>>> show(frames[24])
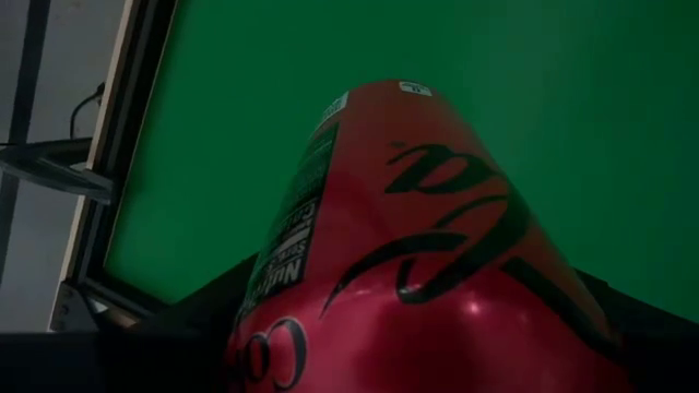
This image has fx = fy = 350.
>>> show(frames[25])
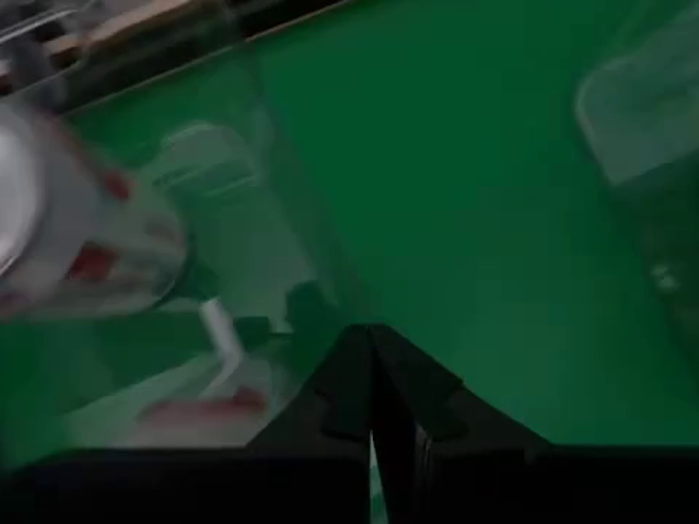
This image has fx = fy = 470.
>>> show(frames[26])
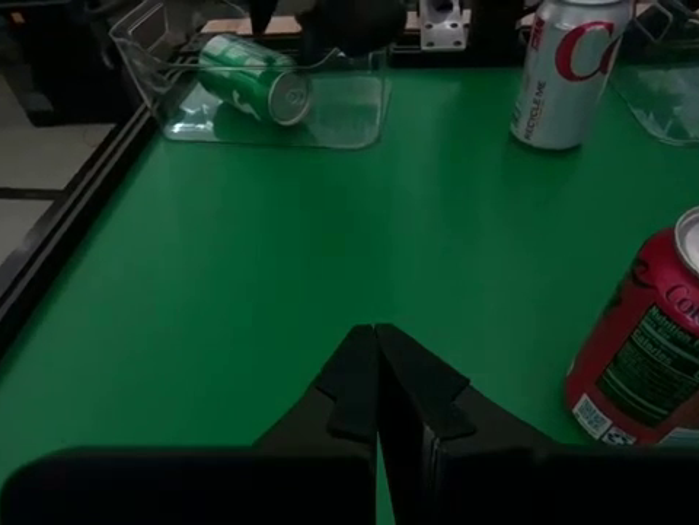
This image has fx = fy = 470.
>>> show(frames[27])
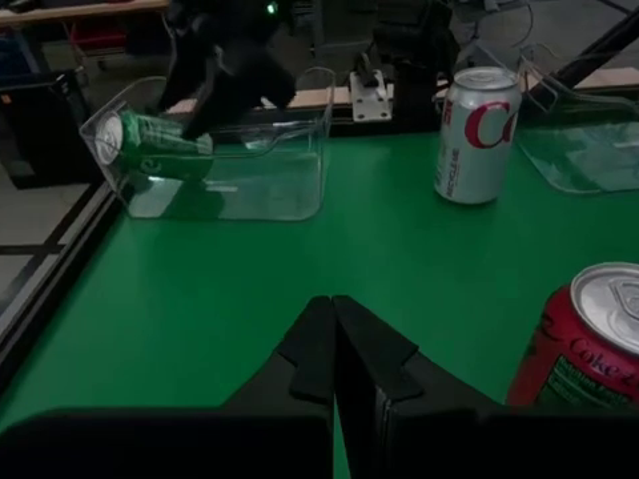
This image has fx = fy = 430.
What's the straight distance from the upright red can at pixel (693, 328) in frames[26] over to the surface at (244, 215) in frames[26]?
12.4in.
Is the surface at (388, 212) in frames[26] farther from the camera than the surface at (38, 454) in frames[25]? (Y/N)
Y.
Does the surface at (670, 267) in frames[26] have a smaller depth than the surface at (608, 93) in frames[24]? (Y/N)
Y.
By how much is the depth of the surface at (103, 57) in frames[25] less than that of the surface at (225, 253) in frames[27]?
7.3in.
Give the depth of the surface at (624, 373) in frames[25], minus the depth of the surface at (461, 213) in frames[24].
7.7in.
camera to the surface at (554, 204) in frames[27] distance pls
18.0in.
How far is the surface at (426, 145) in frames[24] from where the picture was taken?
3.3in.
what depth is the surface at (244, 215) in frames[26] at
15.6in.
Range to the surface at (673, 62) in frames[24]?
9.6in.
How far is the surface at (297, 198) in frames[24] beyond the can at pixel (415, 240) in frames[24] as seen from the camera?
1.0in.
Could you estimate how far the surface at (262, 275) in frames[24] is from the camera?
2.6in.
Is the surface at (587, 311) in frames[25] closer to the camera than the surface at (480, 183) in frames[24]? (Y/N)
N.
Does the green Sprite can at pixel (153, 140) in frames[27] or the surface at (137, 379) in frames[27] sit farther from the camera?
The green Sprite can at pixel (153, 140) in frames[27].
